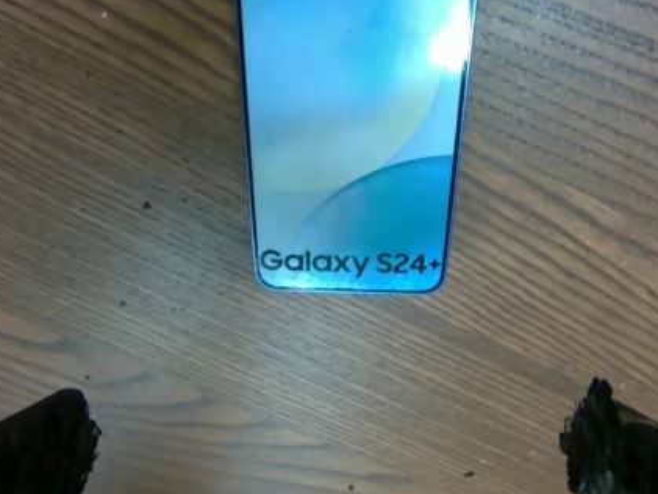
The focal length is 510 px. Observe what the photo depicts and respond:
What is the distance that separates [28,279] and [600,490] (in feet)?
0.72

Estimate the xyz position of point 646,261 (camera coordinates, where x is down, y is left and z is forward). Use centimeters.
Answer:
(0.6, -12.8, 20.0)

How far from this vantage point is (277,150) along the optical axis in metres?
0.18

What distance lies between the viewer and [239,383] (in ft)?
0.79

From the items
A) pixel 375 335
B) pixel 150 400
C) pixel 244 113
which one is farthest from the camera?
pixel 150 400

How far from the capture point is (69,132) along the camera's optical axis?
0.19 meters

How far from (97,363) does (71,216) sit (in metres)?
0.07

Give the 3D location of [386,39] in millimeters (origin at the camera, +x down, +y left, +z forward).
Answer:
(-66, -19, 160)

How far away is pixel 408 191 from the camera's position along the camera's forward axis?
18.2 cm

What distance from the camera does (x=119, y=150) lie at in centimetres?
19.1

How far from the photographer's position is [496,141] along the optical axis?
18.2 cm

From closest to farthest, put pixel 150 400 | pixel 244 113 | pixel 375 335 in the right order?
pixel 244 113, pixel 375 335, pixel 150 400

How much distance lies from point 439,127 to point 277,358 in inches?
4.92

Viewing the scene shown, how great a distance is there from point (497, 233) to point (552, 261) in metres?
0.03

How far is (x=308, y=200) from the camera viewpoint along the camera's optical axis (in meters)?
0.19

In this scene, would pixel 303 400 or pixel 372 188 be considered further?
pixel 303 400

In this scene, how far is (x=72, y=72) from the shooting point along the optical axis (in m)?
0.18

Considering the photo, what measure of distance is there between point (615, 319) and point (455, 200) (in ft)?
0.30

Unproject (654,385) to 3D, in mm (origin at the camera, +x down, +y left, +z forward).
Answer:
(63, -148, 227)

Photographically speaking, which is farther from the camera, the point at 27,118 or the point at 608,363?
the point at 608,363

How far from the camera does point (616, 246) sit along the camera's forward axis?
0.20 meters

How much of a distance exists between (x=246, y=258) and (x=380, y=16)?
4.14 inches
